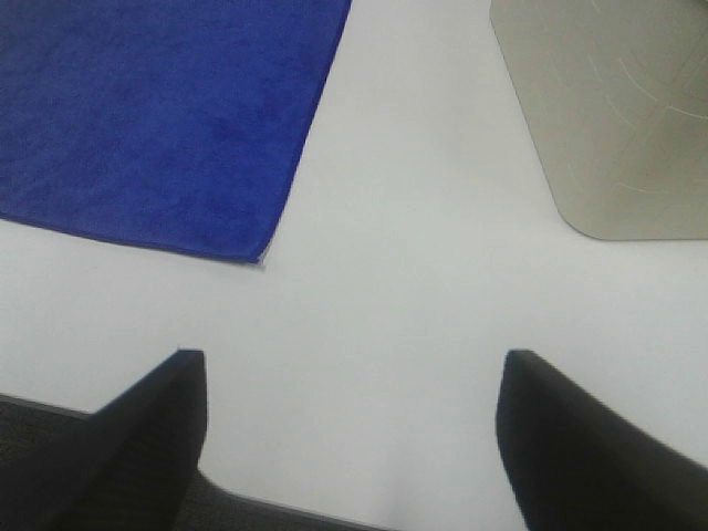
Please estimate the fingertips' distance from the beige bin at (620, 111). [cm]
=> 27.1
